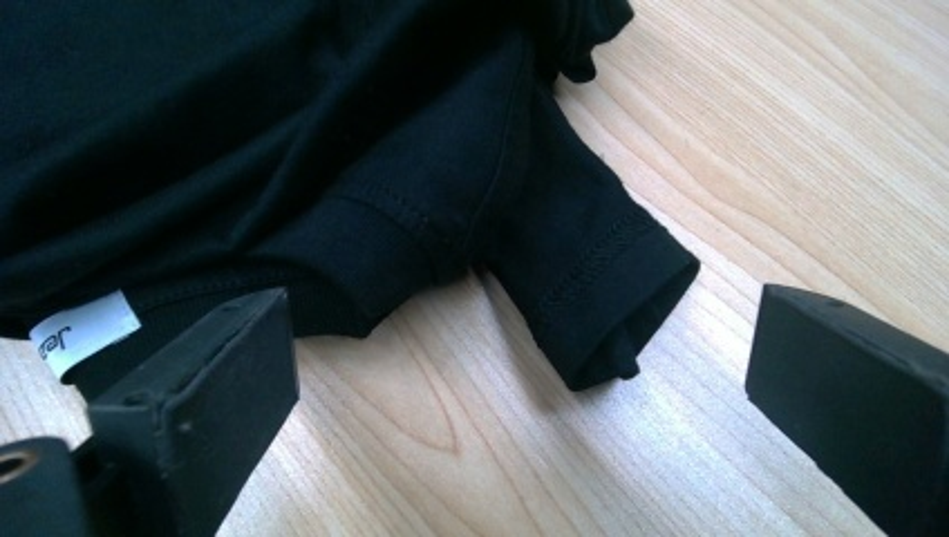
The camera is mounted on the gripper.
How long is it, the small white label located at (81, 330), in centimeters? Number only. 2.2
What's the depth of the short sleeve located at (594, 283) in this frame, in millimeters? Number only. 124
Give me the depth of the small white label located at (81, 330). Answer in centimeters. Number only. 11.3
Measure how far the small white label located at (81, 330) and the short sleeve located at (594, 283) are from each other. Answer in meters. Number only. 0.124
